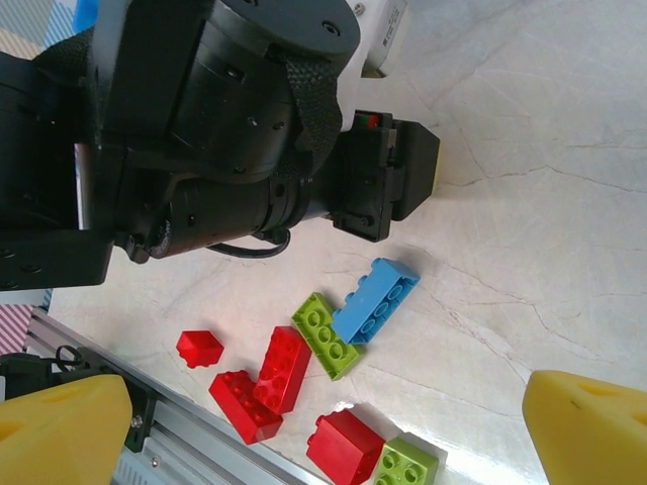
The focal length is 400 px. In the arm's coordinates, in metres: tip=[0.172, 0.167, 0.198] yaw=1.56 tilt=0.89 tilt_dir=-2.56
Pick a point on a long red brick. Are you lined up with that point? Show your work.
Long red brick: pixel (284, 369)
Where the gripper would land, going straight down: (500, 359)
Offset right in the image ≈ -0.157 m
Offset up in the image ≈ -0.010 m
Image right, in the arm's axes = (cos(yaw), sin(yaw)) = (cos(1.56), sin(1.56)) = (0.011, 1.000)
Image up, in the arm's axes = (-sin(yaw), cos(yaw)) = (-1.000, 0.011)
Move = offset right × image right + offset up × image up = -0.157 × (0.011, 1.000) + (-0.010) × (-1.000, 0.011) = (0.008, -0.157) m
Target = tip + move = (0.172, 0.167) + (0.008, -0.157) = (0.180, 0.010) m
Distance to move = √(0.008² + (-0.157)²) = 0.157 m
Lined up (within 0.02 m)? 0.157 ≥ 0.02, so no
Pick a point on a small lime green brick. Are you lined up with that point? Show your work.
Small lime green brick: pixel (404, 468)
Where the gripper would land, going straight down: (500, 359)
Offset right in the image ≈ -0.058 m
Offset up in the image ≈ -0.066 m
Image right, in the arm's axes = (cos(yaw), sin(yaw)) = (cos(1.56), sin(1.56)) = (0.011, 1.000)
Image up, in the arm's axes = (-sin(yaw), cos(yaw)) = (-1.000, 0.011)
Move = offset right × image right + offset up × image up = -0.058 × (0.011, 1.000) + (-0.066) × (-1.000, 0.011) = (0.065, -0.059) m
Target = tip + move = (0.172, 0.167) + (0.065, -0.059) = (0.237, 0.108) m
Distance to move = √(0.065² + (-0.059)²) = 0.088 m
Lined up (within 0.02 m)? 0.088 ≥ 0.02, so no
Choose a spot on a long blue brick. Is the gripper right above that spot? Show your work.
Long blue brick: pixel (376, 297)
Where the gripper would land, going straight down: (500, 359)
Offset right in the image ≈ -0.067 m
Offset up in the image ≈ 0.040 m
Image right, in the arm's axes = (cos(yaw), sin(yaw)) = (cos(1.56), sin(1.56)) = (0.011, 1.000)
Image up, in the arm's axes = (-sin(yaw), cos(yaw)) = (-1.000, 0.011)
Move = offset right × image right + offset up × image up = -0.067 × (0.011, 1.000) + 0.040 × (-1.000, 0.011) = (-0.041, -0.067) m
Target = tip + move = (0.172, 0.167) + (-0.041, -0.067) = (0.131, 0.100) m
Distance to move = √((-0.041)² + (-0.067)²) = 0.079 m
Lined up (within 0.02 m)? 0.079 ≥ 0.02, so no
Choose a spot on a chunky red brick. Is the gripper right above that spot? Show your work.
Chunky red brick: pixel (346, 445)
Where the gripper would land, going straight down: (500, 359)
Offset right in the image ≈ -0.095 m
Offset up in the image ≈ -0.055 m
Image right, in the arm's axes = (cos(yaw), sin(yaw)) = (cos(1.56), sin(1.56)) = (0.011, 1.000)
Image up, in the arm's axes = (-sin(yaw), cos(yaw)) = (-1.000, 0.011)
Move = offset right × image right + offset up × image up = -0.095 × (0.011, 1.000) + (-0.055) × (-1.000, 0.011) = (0.054, -0.096) m
Target = tip + move = (0.172, 0.167) + (0.054, -0.096) = (0.226, 0.071) m
Distance to move = √(0.054² + (-0.096)²) = 0.110 m
Lined up (within 0.02 m)? 0.110 ≥ 0.02, so no
